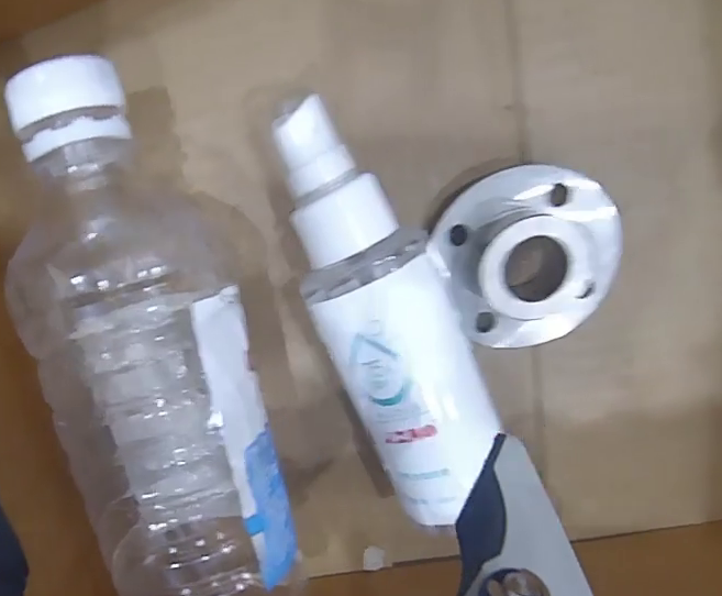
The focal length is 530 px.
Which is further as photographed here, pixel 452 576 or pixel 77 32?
pixel 452 576

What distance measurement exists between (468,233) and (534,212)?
0.82 inches

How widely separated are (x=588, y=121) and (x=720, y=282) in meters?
0.069

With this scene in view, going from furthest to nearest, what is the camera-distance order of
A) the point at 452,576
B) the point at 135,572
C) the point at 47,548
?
the point at 452,576, the point at 47,548, the point at 135,572

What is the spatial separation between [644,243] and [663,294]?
19 mm

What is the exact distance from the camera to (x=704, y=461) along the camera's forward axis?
8.32 inches

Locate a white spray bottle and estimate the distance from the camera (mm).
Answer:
[387,346], 157 mm

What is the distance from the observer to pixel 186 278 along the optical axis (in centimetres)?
13.7

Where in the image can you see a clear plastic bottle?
[139,355]

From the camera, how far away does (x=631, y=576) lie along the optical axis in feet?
0.629

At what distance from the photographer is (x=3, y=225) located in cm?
17.6

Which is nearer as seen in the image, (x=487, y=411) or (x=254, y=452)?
(x=254, y=452)

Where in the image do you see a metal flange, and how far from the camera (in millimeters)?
(531, 256), 183 millimeters

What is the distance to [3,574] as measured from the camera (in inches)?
3.08

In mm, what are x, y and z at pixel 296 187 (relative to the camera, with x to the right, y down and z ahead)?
(-19, -32, 162)

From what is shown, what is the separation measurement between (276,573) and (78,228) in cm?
11.6

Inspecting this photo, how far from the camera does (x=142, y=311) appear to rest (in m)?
0.131

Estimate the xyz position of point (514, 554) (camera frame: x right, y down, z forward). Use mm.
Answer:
(27, 43, 91)

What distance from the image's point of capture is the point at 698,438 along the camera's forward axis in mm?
210

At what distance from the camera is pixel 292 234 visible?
0.611ft
